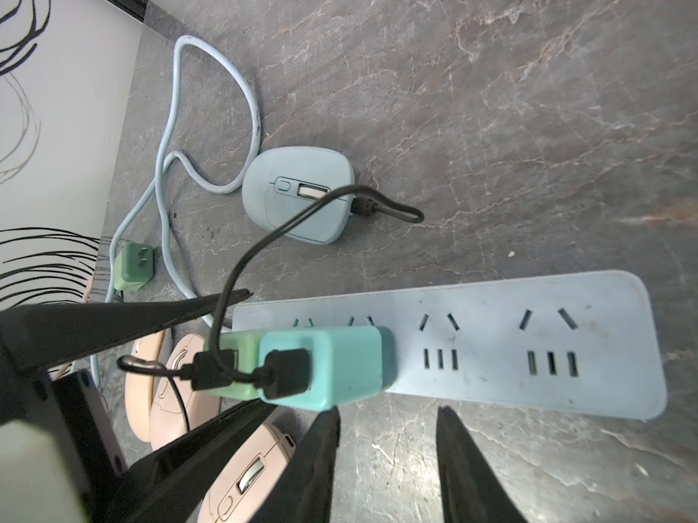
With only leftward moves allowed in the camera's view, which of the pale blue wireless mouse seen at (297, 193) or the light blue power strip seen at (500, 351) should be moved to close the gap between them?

the light blue power strip

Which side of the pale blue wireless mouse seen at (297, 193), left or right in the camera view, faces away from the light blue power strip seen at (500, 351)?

left

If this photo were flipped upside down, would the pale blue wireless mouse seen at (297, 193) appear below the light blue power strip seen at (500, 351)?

yes

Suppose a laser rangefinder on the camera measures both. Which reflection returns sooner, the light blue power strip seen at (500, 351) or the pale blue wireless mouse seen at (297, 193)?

the light blue power strip

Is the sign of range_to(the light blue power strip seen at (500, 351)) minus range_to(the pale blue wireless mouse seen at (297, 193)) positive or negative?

negative

